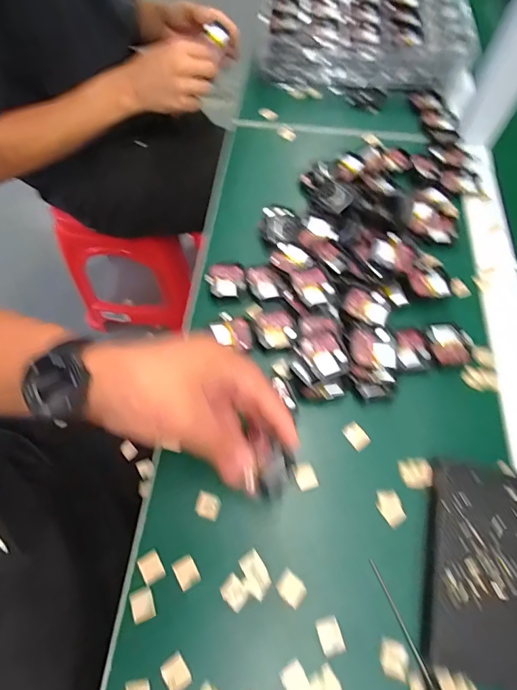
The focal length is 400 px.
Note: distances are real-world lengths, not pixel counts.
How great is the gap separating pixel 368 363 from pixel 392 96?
43.4 cm

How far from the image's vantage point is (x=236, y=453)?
0.292 metres

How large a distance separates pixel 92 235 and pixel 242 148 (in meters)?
0.470

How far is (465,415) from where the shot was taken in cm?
36.9

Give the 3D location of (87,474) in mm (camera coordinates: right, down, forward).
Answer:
(-175, 131, 419)

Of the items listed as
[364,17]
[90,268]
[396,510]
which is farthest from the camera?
[90,268]

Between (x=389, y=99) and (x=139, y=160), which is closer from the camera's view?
(x=389, y=99)

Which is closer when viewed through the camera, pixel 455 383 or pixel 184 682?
pixel 184 682

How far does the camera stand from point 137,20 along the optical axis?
60.5 cm

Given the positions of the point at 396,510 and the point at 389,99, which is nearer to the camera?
the point at 396,510

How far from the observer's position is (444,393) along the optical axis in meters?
0.376

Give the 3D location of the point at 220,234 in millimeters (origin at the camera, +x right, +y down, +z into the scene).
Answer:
(-54, -160, 566)

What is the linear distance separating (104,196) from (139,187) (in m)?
0.067

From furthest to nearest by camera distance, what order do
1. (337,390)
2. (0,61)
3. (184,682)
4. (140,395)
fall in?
(0,61), (337,390), (184,682), (140,395)

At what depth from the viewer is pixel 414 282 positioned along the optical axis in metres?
0.396

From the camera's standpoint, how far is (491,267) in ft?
1.408

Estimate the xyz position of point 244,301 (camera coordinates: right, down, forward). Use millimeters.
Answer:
(-15, -45, 410)

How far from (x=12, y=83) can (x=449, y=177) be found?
2.322 feet

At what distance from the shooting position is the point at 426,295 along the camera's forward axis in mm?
396

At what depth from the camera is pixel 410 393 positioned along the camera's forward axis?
37.8cm

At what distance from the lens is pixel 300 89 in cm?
56.5

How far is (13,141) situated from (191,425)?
0.518 m

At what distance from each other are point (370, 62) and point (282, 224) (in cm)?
29.6
